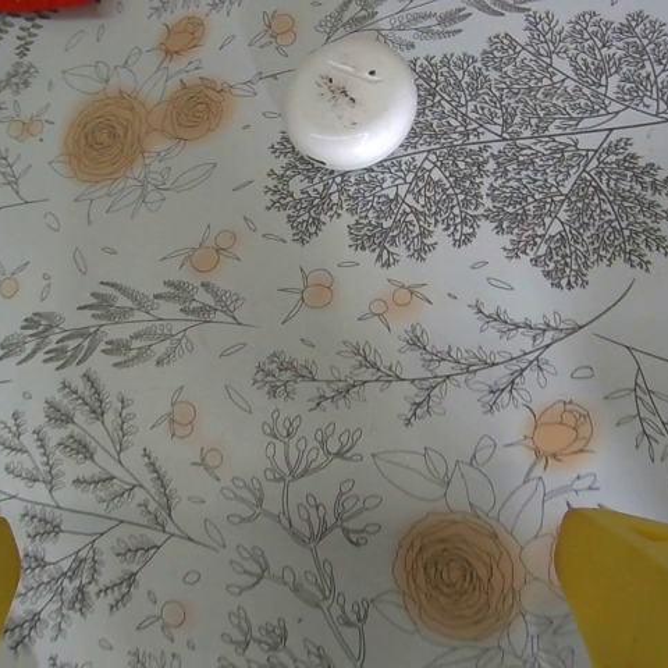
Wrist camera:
- the white case at x=354, y=84 left/right of gripper: right
- the white case at x=354, y=84 range from camera (mm): 191
